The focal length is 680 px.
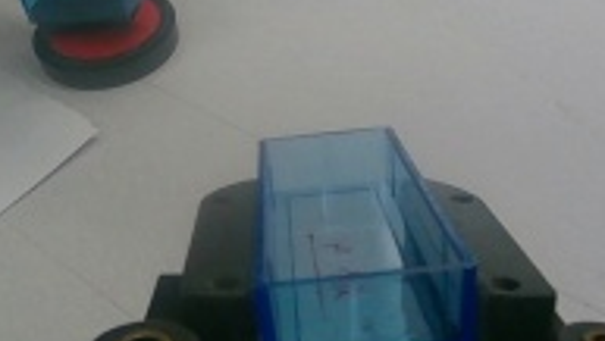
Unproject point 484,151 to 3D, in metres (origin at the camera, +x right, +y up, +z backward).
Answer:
(0.071, 0.007, -0.272)

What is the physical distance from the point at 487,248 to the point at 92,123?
242mm

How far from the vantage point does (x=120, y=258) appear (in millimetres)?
245

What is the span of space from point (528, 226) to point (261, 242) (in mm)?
178

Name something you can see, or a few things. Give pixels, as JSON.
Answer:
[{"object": "clear blue rectangular cap", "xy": [362, 248]}]

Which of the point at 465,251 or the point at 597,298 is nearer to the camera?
the point at 465,251

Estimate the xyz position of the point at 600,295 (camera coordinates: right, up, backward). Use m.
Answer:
(0.097, -0.041, -0.225)

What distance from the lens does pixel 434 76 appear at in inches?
12.00

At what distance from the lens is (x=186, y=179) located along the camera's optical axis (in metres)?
0.270

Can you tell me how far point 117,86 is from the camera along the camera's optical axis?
1.024 feet

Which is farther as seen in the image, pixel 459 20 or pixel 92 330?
pixel 459 20

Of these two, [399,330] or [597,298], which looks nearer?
[399,330]

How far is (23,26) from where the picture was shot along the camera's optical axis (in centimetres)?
35.0

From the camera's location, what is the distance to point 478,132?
27.9cm

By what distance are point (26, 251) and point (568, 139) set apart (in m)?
0.214

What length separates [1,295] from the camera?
0.236 metres

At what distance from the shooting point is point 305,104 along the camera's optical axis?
29.7cm

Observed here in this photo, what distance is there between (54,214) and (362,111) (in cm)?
13.2
